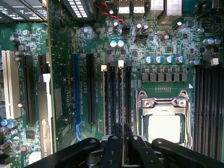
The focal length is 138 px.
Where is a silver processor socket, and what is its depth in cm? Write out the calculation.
Pixel: (164, 119)
Edges: (135, 119), (190, 119)
Apparent span = 190 - 135 = 55 px
True span: about 7.4 cm
Depth = focal length * true span / apparent span = 138 * 7.4 / 55 = 18.6 cm
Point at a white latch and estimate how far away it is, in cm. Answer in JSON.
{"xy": [120, 63], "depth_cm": 16.4}
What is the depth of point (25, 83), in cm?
17.7
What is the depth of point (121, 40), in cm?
17.2
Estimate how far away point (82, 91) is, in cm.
18.4
